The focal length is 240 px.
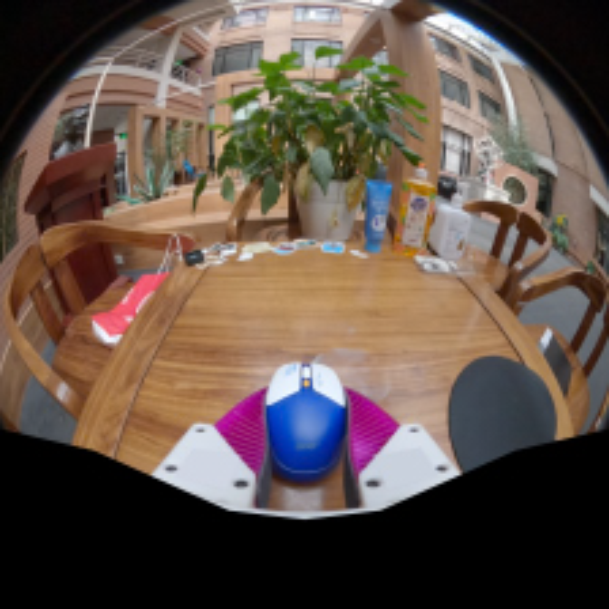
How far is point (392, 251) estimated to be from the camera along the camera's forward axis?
52.5cm

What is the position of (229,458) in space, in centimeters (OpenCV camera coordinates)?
(-3.1, 6.3, 7.8)

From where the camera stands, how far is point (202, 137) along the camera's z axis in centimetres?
512.5

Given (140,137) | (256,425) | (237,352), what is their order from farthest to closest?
1. (140,137)
2. (237,352)
3. (256,425)

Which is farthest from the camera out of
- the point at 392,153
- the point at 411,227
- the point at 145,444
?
the point at 392,153

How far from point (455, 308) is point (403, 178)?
4.457ft

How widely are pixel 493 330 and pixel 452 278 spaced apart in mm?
165

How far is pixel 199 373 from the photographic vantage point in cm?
23.7

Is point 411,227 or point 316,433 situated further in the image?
point 411,227

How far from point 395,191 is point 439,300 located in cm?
142.9

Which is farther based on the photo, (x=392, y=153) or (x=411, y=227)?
(x=392, y=153)

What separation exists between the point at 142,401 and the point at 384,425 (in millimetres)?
238

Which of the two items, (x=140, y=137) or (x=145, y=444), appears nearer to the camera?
(x=145, y=444)

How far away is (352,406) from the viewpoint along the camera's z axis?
5.20 inches

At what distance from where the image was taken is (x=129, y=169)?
336.1 centimetres

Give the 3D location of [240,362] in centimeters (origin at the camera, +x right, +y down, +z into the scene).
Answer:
(-7.2, 6.6, 25.4)

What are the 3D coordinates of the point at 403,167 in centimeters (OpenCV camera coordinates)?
(65.2, -90.1, 128.2)

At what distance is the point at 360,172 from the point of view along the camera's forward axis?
0.814 m

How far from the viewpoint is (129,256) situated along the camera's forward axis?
62.69 inches

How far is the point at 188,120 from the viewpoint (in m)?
4.590

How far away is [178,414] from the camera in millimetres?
192

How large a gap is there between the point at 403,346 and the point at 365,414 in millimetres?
182

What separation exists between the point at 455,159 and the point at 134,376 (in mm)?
8926
